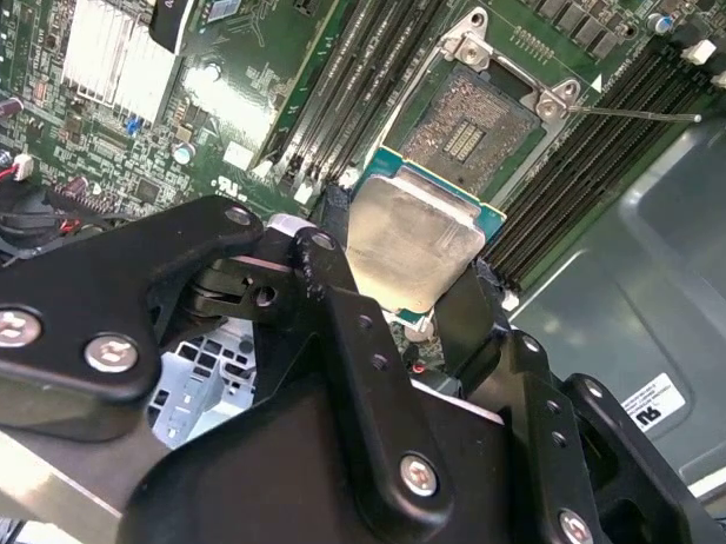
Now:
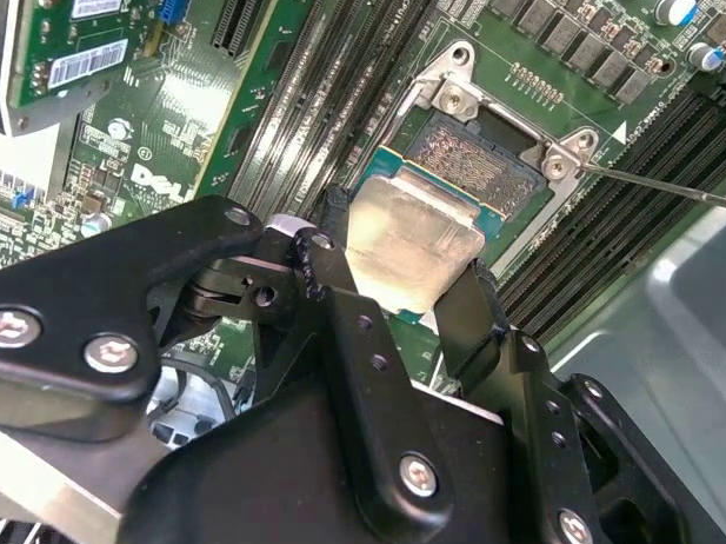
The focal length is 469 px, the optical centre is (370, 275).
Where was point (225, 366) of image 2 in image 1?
hidden
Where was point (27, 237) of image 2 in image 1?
[126, 163]
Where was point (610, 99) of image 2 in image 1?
[589, 56]
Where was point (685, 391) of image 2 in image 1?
[643, 280]
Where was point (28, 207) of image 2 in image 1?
[131, 137]
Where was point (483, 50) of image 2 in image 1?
[494, 15]
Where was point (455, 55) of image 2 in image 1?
[473, 20]
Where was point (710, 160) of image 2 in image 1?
[665, 106]
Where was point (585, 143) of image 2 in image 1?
[570, 91]
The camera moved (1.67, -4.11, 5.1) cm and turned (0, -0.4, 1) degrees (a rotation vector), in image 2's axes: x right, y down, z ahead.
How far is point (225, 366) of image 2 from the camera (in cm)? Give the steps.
In image 1: hidden, so can't triangulate
Depth by eye ~ 23.9 cm
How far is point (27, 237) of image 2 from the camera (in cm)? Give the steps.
In image 1: (126, 163)
Lens distortion: small
Without the rotation = (126, 163) rotated by (0, 0.4, -1) degrees = (128, 168)
Disparity in x = 128 - 27 = 101 px
Pixels from centre = 128 - 370 = -242 px
Depth = (focal length * move right - pixels from centre * move ahead) / disparity = (469 * 1.67 - (-242) * 5.1) / 101 = (783.23 - (-1234.2)) / 101 = 2017.43 / 101 = 20.0 cm
